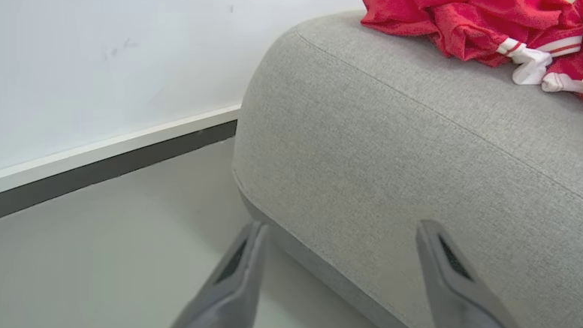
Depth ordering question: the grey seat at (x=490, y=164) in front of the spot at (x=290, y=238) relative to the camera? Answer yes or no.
yes
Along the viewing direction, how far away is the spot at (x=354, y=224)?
approx. 38.2 centimetres
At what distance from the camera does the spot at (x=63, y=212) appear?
approx. 54.6 centimetres
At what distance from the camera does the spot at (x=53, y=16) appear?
approx. 46.0 centimetres
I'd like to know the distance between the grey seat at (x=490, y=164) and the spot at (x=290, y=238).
approx. 26.3 centimetres
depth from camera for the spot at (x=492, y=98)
approx. 33.4 centimetres
